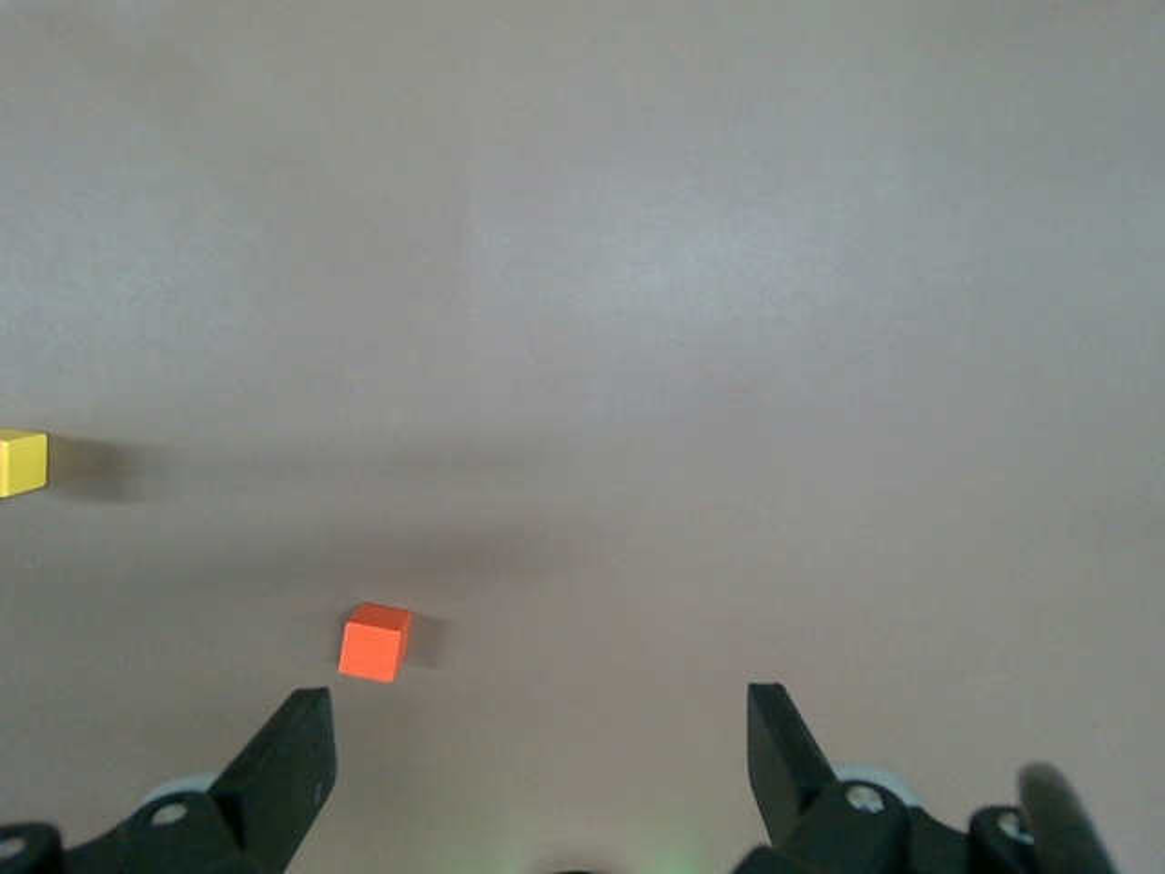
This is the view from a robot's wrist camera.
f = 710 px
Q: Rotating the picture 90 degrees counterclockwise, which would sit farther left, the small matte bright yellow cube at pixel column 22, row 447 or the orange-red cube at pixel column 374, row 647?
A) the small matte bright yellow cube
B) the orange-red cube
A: A) the small matte bright yellow cube
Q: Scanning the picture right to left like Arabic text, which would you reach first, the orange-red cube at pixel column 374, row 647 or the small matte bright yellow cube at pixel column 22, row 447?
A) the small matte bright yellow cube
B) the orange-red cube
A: B) the orange-red cube
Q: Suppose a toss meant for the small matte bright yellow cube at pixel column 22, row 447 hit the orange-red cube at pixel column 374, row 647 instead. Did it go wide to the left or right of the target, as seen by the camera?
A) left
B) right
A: B) right
